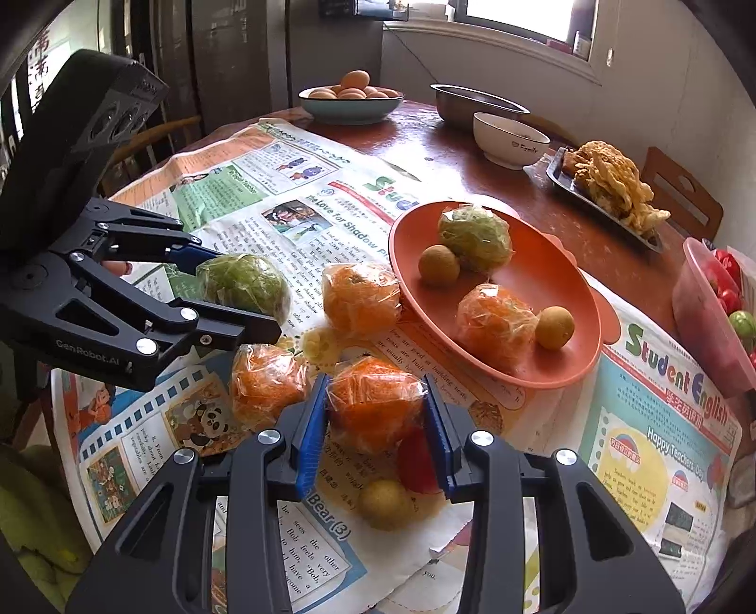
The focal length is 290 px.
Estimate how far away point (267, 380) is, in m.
0.11
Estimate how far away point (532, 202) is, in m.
0.28
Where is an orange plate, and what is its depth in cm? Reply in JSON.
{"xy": [542, 276], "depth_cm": 18.8}
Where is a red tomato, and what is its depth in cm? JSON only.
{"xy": [416, 470], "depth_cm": 10.2}
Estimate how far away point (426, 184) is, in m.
0.26
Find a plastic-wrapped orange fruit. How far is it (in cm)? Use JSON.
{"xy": [376, 401], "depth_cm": 9.9}
